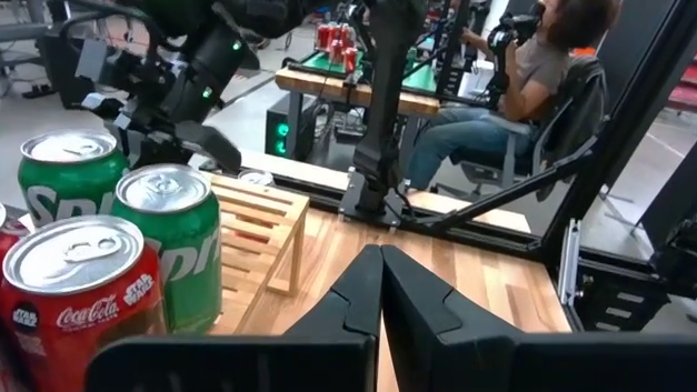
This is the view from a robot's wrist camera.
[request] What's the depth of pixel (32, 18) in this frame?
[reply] 307.6 centimetres
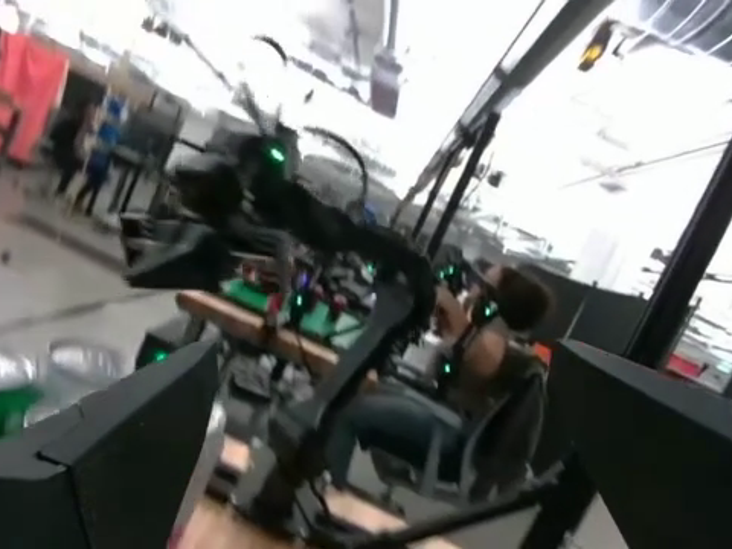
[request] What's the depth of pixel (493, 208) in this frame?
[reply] 491.3 centimetres
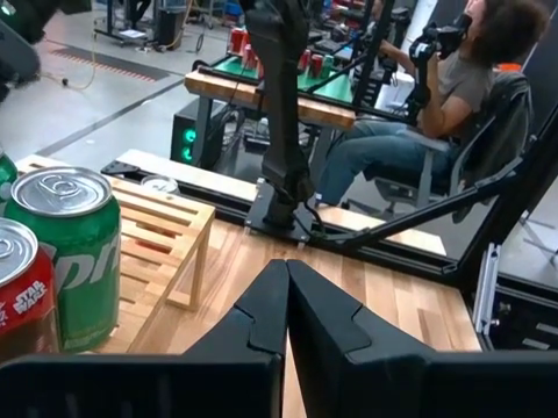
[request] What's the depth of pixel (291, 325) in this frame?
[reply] 9.0 centimetres
